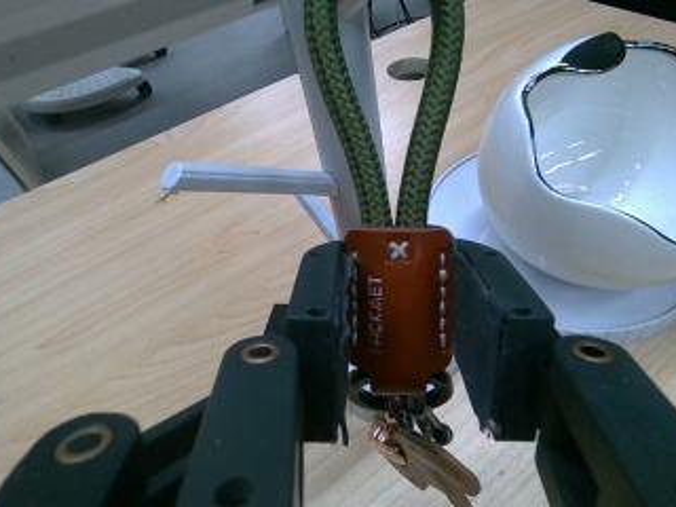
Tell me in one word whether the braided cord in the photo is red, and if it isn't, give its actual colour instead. Green
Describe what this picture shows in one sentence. A black gripper holds a brown leather key fob with a green braided cord and keys above a light wooden table, near a white rack with a peg and a shiny white bowl-like object.
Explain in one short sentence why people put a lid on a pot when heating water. A lid keeps heat in, so the water boils faster.
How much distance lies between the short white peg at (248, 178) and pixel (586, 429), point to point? approx 9.2 cm
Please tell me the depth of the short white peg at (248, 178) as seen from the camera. It's 11.8 cm away.
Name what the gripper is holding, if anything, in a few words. A brown leather key fob
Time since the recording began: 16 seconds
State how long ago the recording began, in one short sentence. The recording began 16 seconds ago.
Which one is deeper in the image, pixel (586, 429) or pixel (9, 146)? Pixel (9, 146) is further away.
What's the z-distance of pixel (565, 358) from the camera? Looks like 6.8 cm.
